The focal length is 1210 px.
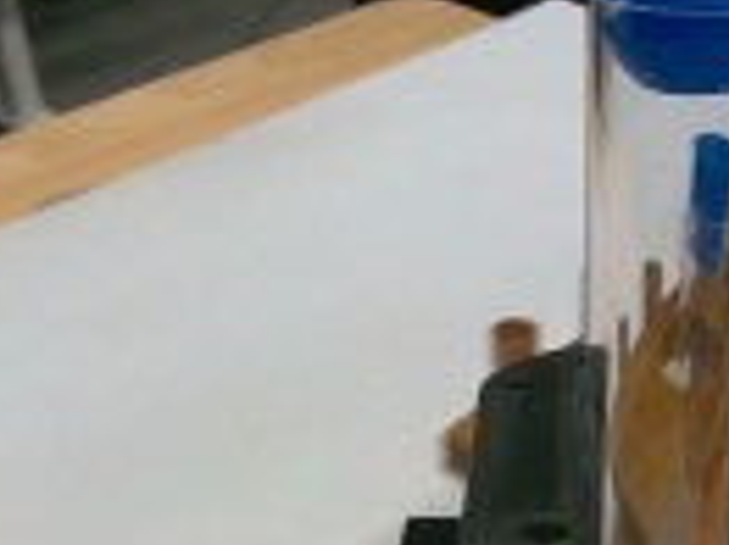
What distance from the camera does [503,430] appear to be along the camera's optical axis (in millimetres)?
92

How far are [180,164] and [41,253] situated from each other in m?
0.070

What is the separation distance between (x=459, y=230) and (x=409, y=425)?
104 millimetres

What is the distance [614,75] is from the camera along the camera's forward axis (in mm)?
71

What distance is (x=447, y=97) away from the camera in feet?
1.654

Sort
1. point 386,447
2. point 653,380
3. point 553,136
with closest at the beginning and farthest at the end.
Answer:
point 653,380
point 386,447
point 553,136

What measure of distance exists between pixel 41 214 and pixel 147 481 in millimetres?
150

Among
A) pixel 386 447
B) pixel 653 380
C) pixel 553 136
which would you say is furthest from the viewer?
pixel 553 136

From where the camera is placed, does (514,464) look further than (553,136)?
No

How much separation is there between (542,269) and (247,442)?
0.387 feet

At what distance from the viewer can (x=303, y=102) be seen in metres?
0.506

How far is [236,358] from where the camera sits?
361mm

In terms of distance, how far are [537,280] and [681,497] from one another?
0.309 metres

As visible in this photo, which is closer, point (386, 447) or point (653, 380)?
point (653, 380)

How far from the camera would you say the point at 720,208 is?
2.83 inches

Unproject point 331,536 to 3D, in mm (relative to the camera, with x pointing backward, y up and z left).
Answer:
(-297, -65, 8)

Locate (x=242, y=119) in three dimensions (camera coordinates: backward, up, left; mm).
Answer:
(-540, 64, 49)

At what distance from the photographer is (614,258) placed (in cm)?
7.6

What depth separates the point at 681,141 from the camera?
70 millimetres

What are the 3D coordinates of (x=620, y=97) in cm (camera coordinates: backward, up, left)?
(-7.2, 1.0, -1.5)

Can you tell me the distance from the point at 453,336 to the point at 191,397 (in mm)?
78

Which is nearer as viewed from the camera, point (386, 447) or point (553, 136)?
point (386, 447)

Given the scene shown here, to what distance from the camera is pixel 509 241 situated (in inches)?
16.08
